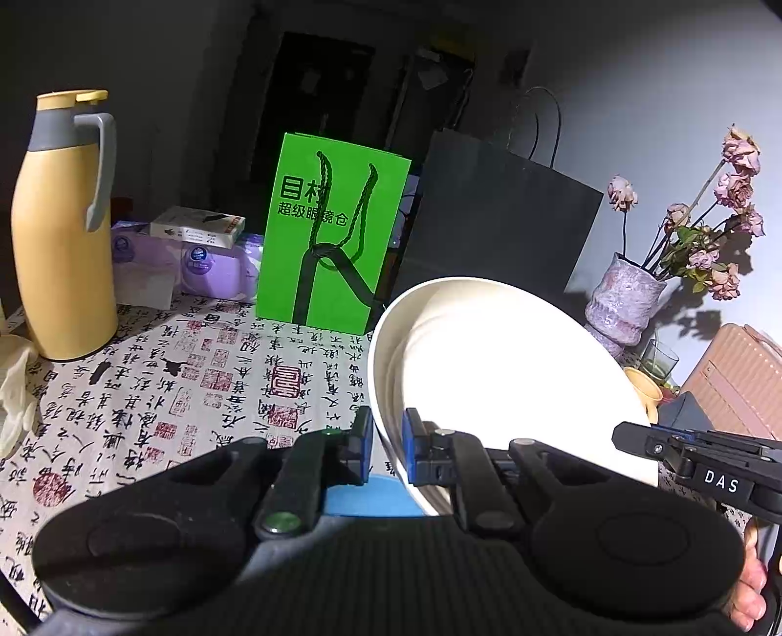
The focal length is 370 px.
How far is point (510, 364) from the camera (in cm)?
23.8
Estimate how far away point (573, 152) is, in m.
1.34
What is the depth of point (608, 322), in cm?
62.1
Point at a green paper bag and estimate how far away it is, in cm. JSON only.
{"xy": [337, 193], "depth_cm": 46.4}
